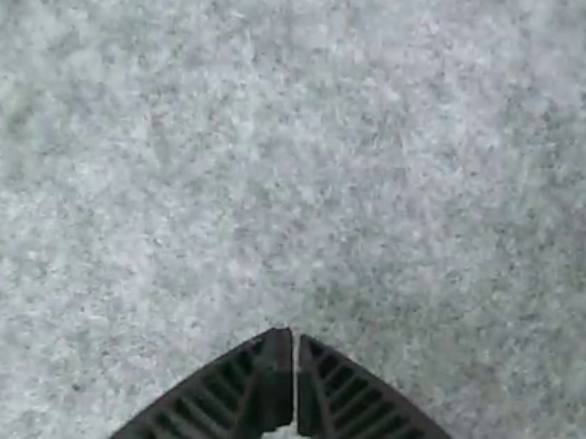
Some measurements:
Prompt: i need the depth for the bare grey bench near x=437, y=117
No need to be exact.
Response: around 14 cm

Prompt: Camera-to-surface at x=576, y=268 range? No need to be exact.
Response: around 13 cm

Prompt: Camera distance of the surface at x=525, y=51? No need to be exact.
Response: around 14 cm

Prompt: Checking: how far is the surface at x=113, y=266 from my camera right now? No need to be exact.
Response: around 14 cm

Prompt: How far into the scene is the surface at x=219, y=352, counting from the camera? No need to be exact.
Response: around 14 cm

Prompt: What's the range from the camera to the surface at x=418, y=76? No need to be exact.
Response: around 14 cm

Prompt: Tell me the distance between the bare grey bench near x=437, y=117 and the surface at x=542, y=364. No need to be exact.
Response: around 6 cm

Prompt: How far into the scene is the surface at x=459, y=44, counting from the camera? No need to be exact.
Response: around 14 cm

